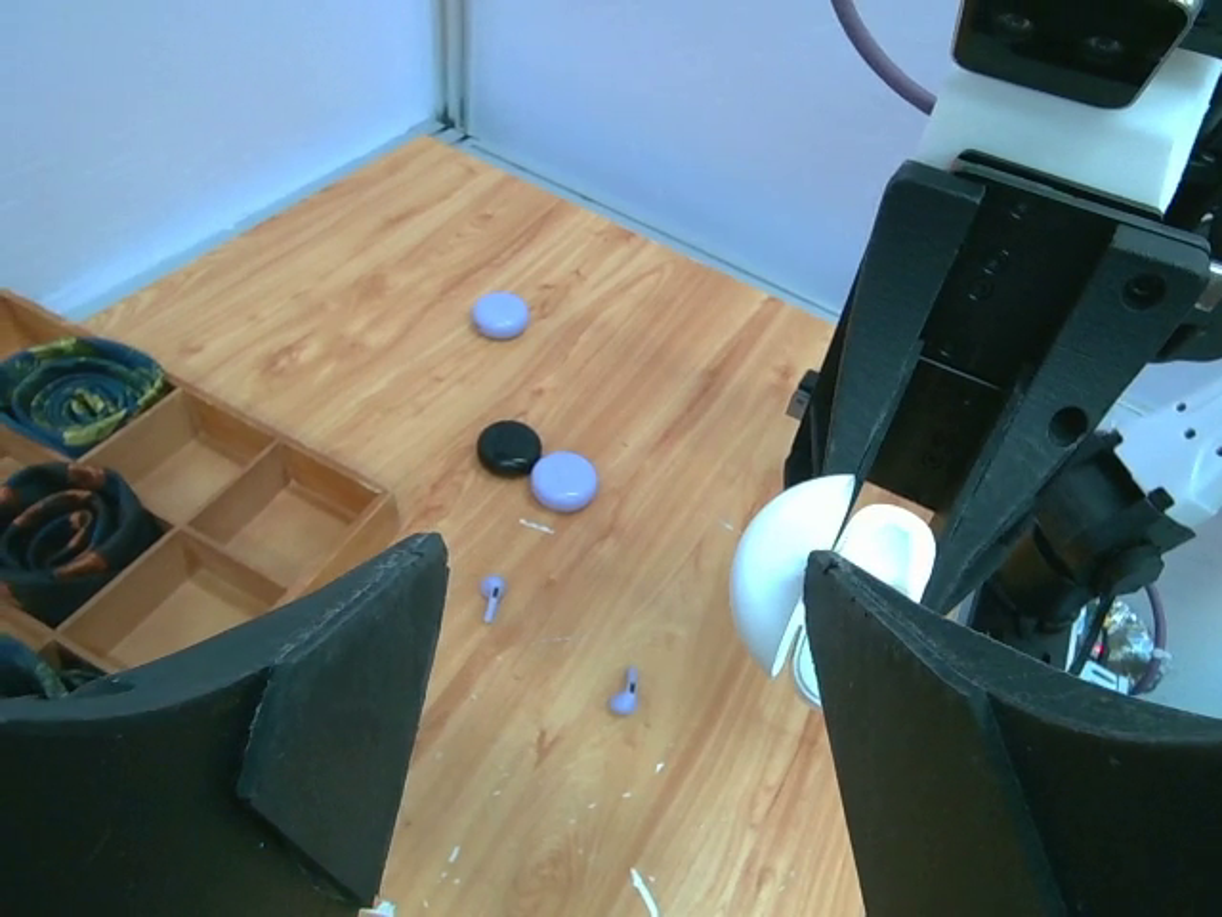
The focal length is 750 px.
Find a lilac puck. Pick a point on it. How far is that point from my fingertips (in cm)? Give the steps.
Where the fingertips would meet: at (619, 558), depth ~ 14.9 cm
Lilac puck: at (562, 476), depth ~ 54.8 cm
Ahead = object depth - fingertip depth = 54.8 - 14.9 = 39.9 cm
Right of the fingertips ~ -4.4 cm
Down from the fingertips ~ -1.0 cm
Straight-line distance = sqrt(ahead**2 + right**2 + down**2) = sqrt(39.9**2 + (-4.4)**2 + (-1.0)**2) = 40.2 cm
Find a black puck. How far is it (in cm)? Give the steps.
Position in the image: (510, 447)
Opposite edges: (478, 448), (541, 448)
Apparent size = 541 - 478 = 63 px
Real size ~ 4.7 cm
Depth = focal length * real size / apparent size = 750 * 4.7 / 63 = 56.0 cm
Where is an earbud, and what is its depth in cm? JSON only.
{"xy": [621, 705], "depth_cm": 45.7}
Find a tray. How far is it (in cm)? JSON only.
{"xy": [264, 520], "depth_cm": 50.5}
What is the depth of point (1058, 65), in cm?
16.2
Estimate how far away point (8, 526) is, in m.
0.411
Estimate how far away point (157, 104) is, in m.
0.600
